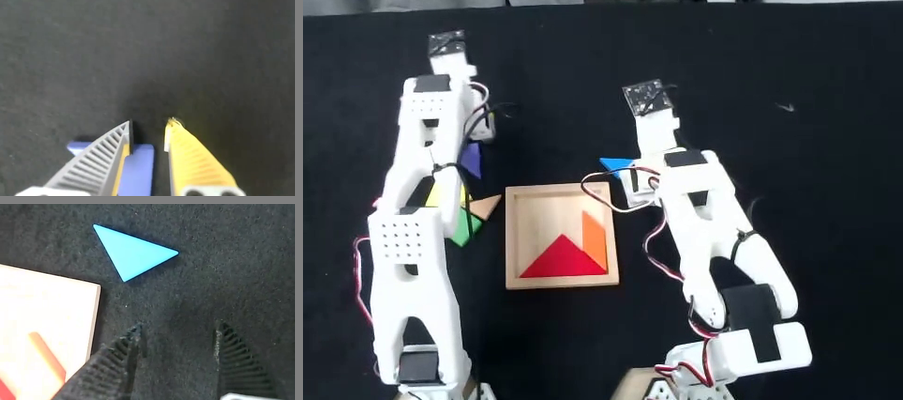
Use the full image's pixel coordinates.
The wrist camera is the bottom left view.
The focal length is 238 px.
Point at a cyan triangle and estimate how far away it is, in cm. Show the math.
Position in the image: (133, 252)
Edge pixels: (122, 279), (136, 237)
Apparent span = √((136 − 122)² + (279 − 237)²) = 44 px
Real span ≈ 2.4 cm
Distance from the camera = focal length × real span ÷ apparent span = 238 × 2.4 ÷ 44 = 13.0 cm
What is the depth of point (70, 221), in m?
0.135
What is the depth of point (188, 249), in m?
0.139
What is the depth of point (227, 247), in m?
0.139
